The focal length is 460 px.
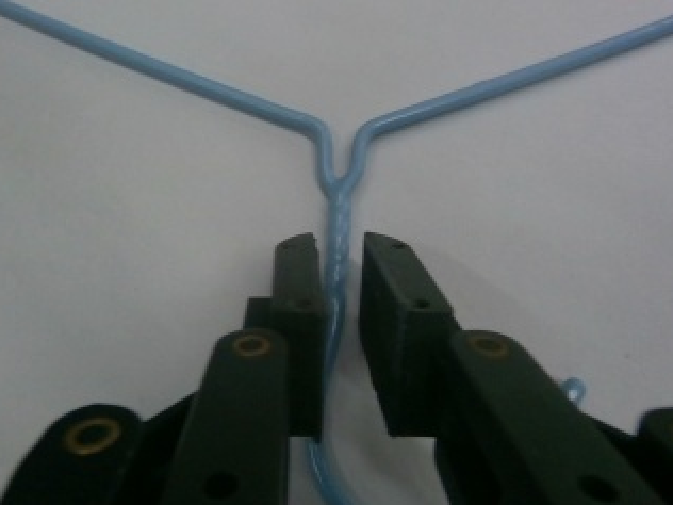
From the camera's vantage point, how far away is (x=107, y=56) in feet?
0.45

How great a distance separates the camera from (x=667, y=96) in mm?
138

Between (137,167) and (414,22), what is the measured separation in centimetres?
9.4

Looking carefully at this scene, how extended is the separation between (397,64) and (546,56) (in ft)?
0.14

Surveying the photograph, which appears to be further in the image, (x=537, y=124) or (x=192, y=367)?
(x=537, y=124)

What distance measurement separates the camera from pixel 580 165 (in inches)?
5.06

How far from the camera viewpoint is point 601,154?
0.427 ft

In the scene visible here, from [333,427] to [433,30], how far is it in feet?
0.39

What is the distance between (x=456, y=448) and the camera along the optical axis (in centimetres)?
6.7

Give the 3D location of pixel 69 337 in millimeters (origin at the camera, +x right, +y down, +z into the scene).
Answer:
(-65, 21, 107)

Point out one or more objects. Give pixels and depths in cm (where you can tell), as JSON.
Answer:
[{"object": "white desk", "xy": [58, 263], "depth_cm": 11.3}, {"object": "blue wire hanger", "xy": [339, 199]}]

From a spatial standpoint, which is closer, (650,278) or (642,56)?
(650,278)

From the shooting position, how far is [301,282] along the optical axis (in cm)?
7.9

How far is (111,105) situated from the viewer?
0.426 ft

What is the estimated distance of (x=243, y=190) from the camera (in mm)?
122

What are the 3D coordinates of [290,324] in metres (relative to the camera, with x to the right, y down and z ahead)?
(-0.007, 0.011, 0.071)

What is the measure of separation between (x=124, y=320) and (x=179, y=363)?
0.02 meters
